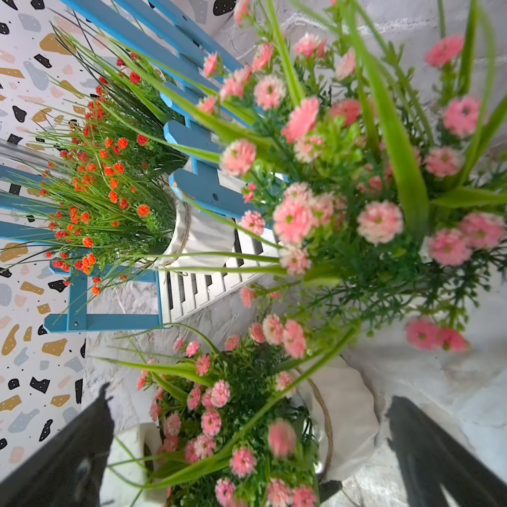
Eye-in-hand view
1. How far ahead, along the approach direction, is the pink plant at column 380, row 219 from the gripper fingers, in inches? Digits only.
0.4
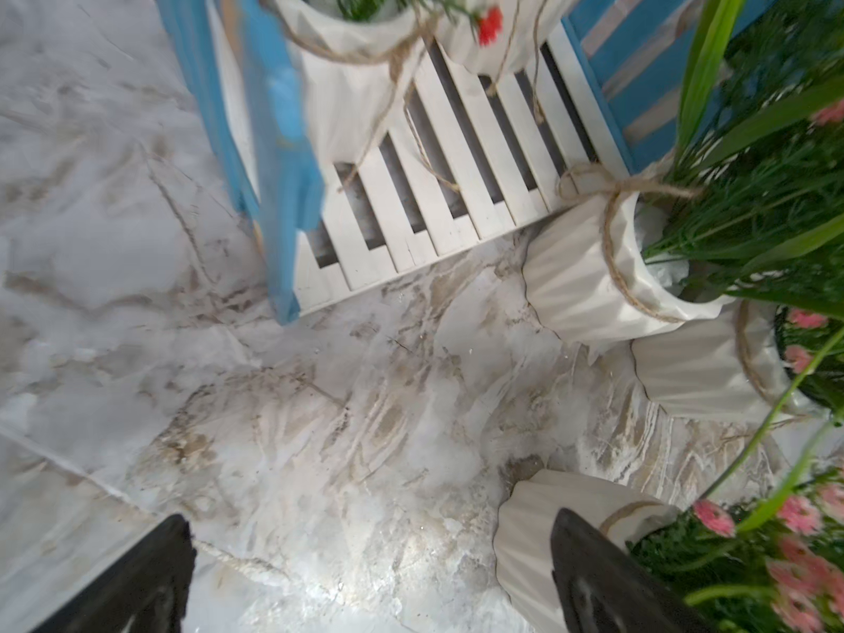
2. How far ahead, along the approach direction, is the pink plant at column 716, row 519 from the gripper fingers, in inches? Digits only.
0.4
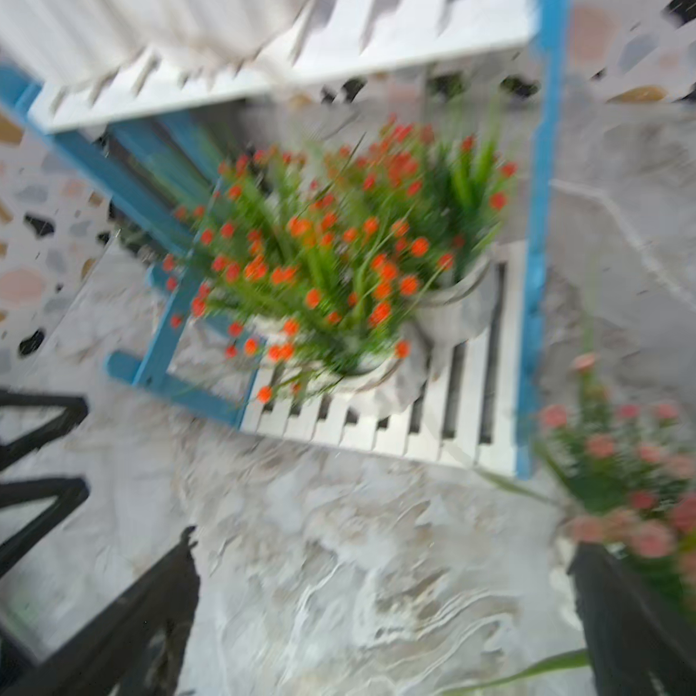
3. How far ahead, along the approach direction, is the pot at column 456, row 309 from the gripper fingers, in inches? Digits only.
9.6
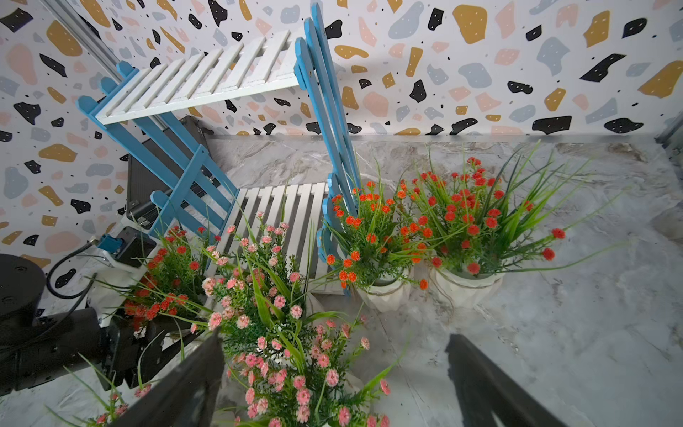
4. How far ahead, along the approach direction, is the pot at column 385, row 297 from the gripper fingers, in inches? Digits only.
6.5
